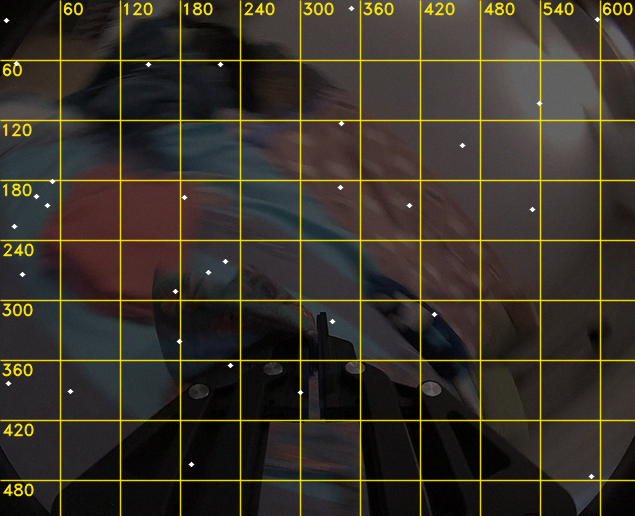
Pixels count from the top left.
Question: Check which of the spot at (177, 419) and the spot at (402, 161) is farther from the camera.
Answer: spot at (402, 161)

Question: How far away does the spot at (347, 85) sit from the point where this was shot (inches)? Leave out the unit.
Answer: 40.2

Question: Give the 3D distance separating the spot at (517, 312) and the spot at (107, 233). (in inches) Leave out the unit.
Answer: 71.8

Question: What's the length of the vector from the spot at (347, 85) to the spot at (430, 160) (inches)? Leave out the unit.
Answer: 22.7

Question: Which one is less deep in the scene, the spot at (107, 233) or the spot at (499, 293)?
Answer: spot at (107, 233)

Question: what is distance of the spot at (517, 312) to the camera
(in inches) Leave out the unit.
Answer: 44.5

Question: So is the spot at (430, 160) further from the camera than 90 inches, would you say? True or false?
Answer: false

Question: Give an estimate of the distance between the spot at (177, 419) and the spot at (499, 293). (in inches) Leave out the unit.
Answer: 60.7

